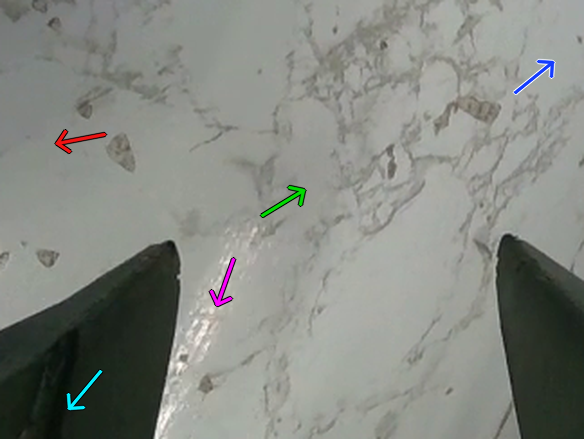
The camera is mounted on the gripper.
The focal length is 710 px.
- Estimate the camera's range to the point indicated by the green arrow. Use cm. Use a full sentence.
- The z-distance from the camera to the point indicated by the green arrow is 23.6 cm.
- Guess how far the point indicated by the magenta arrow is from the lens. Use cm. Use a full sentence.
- Along the camera's viewing axis, the point indicated by the magenta arrow is 22.8 cm out.
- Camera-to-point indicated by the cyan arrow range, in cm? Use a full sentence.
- From the lens, the point indicated by the cyan arrow is about 9.4 cm away.
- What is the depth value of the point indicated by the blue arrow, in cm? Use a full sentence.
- From the look of it, the point indicated by the blue arrow is 29.7 cm from the camera.
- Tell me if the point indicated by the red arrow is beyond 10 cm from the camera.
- yep
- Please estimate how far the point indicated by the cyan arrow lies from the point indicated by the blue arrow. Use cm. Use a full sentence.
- distance from the point indicated by the cyan arrow to the point indicated by the blue arrow is roughly 26.5 cm
